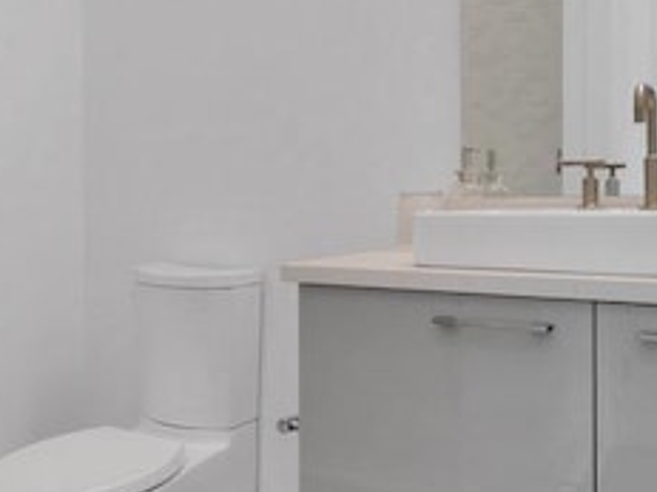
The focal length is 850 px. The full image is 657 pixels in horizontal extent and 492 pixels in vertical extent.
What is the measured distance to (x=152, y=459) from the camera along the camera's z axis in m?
1.67

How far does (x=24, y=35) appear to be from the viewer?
207 centimetres

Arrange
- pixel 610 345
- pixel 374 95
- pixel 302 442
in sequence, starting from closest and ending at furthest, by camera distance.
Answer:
pixel 610 345 → pixel 302 442 → pixel 374 95

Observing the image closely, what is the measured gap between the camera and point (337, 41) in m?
1.90

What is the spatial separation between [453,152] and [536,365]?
2.29 ft

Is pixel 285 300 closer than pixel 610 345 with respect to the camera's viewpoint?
No

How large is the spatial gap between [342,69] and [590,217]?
0.79 metres

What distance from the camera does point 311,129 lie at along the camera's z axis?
6.36 ft

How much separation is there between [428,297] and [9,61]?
1307 millimetres

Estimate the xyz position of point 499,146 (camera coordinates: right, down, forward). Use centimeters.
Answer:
(35, -21, 180)

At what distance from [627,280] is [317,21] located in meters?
1.01

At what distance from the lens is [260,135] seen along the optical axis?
200 cm

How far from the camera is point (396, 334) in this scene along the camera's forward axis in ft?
4.43

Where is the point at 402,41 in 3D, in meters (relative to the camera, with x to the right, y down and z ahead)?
(0.16, -0.45, 1.85)

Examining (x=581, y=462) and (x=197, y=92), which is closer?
(x=581, y=462)

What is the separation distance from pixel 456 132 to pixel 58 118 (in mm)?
1058

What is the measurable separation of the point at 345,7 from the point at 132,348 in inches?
40.4

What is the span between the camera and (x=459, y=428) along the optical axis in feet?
4.28

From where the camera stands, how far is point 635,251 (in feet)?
4.10

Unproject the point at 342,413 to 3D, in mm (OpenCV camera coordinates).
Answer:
(18, 267, 1402)

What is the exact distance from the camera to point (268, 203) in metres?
2.00

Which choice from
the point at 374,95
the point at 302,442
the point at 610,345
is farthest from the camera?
the point at 374,95

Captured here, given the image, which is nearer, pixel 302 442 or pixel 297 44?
pixel 302 442
